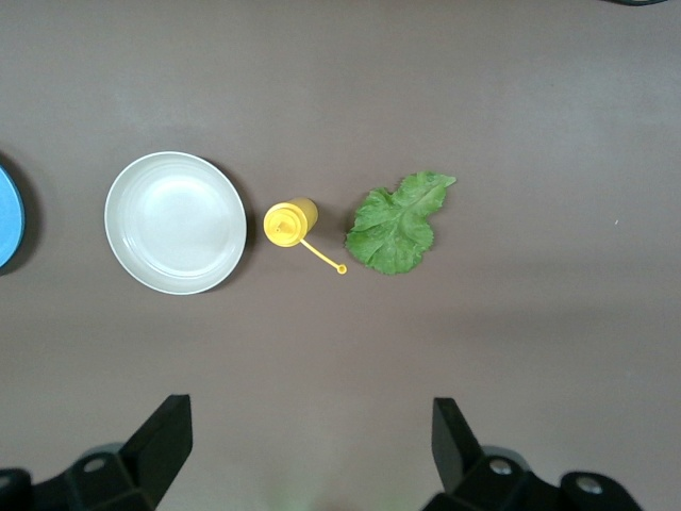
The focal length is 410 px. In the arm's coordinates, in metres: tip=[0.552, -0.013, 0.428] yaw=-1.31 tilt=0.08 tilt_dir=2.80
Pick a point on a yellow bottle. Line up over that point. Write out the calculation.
Yellow bottle: pixel (289, 220)
Spot straight below the gripper: (345, 245)
Offset right in the image ≈ -0.055 m
Offset up in the image ≈ 0.048 m
Image right, in the arm's axes = (cos(yaw), sin(yaw)) = (cos(-1.31), sin(-1.31)) = (0.258, -0.966)
Image up, in the arm's axes = (-sin(yaw), cos(yaw)) = (0.966, 0.258)
Move = offset right × image right + offset up × image up = -0.055 × (0.258, -0.966) + 0.048 × (0.966, 0.258) = (0.032, 0.066) m
Goal = tip + move = (0.552, -0.013) + (0.032, 0.066) = (0.584, 0.053) m
Distance to move = √(0.032² + 0.066²) = 0.073 m
Lined up to begin with (within 0.02 m)? 0.073 ≥ 0.02, so no
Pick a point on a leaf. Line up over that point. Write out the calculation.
Leaf: pixel (391, 234)
Spot straight below the gripper: (345, 245)
Offset right in the image ≈ 0.064 m
Offset up in the image ≈ 0.015 m
Image right, in the arm's axes = (cos(yaw), sin(yaw)) = (cos(-1.31), sin(-1.31)) = (0.258, -0.966)
Image up, in the arm's axes = (-sin(yaw), cos(yaw)) = (0.966, 0.258)
Move = offset right × image right + offset up × image up = 0.064 × (0.258, -0.966) + 0.015 × (0.966, 0.258) = (0.031, -0.058) m
Goal = tip + move = (0.552, -0.013) + (0.031, -0.058) = (0.583, -0.071) m
Distance to move = √(0.031² + (-0.058)²) = 0.066 m
Lined up to begin with (within 0.02 m)? 0.066 ≥ 0.02, so no
